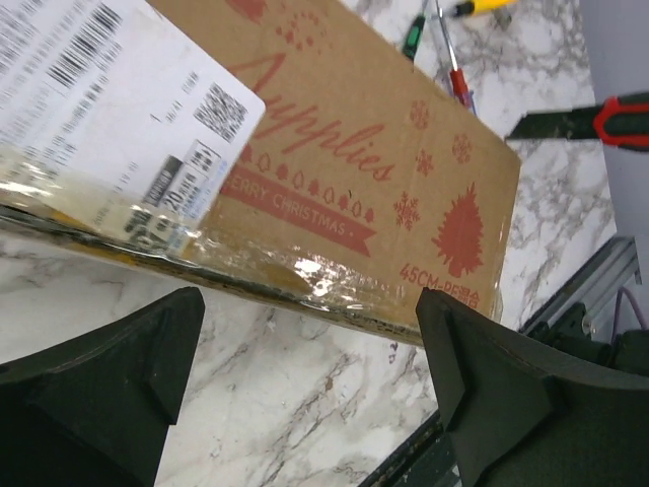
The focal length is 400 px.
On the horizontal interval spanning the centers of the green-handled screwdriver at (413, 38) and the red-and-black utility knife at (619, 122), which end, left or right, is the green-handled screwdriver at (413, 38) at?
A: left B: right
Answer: A
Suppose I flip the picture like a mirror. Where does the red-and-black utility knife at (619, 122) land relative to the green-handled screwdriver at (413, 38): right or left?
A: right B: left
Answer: B
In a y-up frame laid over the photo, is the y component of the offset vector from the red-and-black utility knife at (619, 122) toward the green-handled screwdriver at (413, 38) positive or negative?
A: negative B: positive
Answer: B
